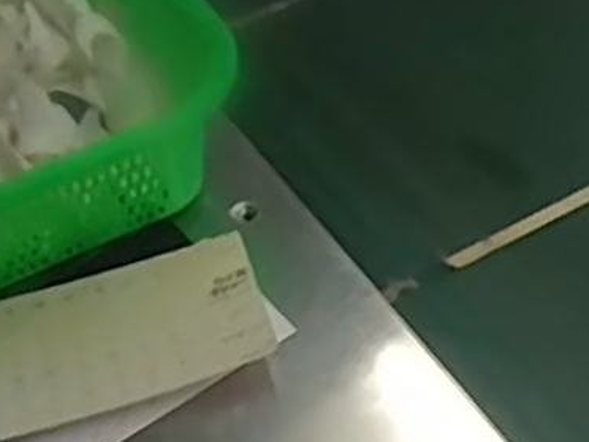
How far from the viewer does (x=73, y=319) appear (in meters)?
0.585

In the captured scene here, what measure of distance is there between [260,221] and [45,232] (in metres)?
0.143

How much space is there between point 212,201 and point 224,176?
0.062ft

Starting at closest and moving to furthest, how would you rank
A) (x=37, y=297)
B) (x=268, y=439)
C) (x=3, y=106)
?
1. (x=268, y=439)
2. (x=37, y=297)
3. (x=3, y=106)

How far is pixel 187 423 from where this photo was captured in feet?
1.791

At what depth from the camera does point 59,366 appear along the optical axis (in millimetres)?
557

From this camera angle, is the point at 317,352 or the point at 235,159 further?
the point at 235,159

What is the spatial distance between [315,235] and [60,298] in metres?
0.162

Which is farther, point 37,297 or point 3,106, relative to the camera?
point 3,106

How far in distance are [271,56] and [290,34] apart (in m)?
0.031

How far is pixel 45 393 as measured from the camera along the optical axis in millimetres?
545

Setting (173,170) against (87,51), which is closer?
(173,170)

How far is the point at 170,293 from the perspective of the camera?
59.0cm

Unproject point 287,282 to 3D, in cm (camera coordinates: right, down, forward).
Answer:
(-0.4, 3.7, 61.8)

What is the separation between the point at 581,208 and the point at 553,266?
2.02 inches

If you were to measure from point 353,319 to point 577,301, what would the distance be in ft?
0.453

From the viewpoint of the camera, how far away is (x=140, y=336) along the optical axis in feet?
1.871

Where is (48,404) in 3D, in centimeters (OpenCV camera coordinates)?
(-13.2, 9.8, 54.1)

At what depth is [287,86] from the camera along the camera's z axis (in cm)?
84.1

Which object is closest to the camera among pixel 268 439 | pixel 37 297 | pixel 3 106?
pixel 268 439

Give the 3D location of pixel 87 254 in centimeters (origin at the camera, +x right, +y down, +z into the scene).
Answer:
(-12.8, 2.1, 63.0)

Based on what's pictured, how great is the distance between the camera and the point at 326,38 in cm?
89.3

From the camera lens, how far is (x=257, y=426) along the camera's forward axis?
0.540 meters
